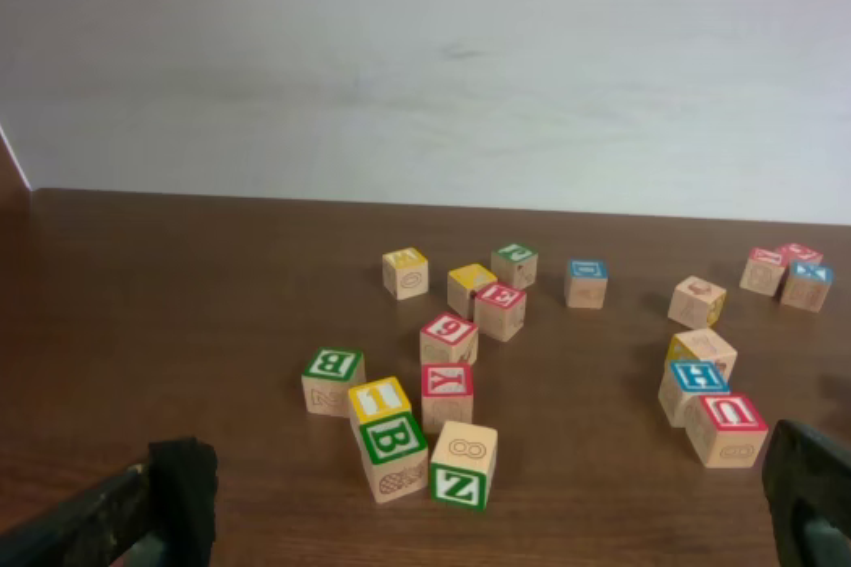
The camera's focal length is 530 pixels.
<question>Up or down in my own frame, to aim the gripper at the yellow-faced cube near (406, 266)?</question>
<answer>down</answer>
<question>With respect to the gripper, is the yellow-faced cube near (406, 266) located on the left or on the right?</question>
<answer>left</answer>
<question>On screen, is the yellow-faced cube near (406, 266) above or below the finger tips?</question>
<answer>above</answer>
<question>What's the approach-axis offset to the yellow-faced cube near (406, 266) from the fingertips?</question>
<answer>326 mm</answer>
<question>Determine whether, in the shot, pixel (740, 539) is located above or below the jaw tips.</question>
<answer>below</answer>
